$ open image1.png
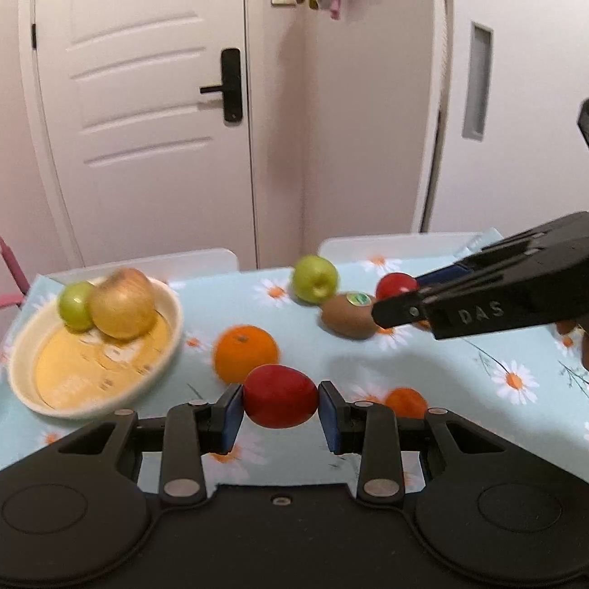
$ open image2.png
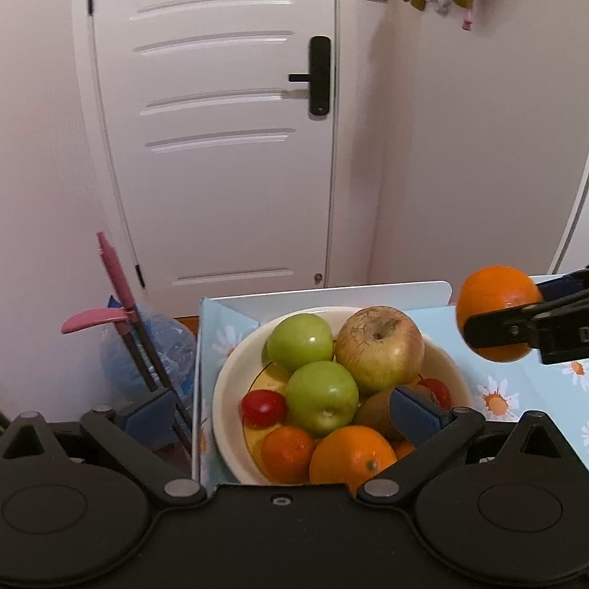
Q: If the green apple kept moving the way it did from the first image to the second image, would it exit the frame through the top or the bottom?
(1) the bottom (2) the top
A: (1)
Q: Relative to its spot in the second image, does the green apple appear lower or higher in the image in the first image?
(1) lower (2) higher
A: (2)
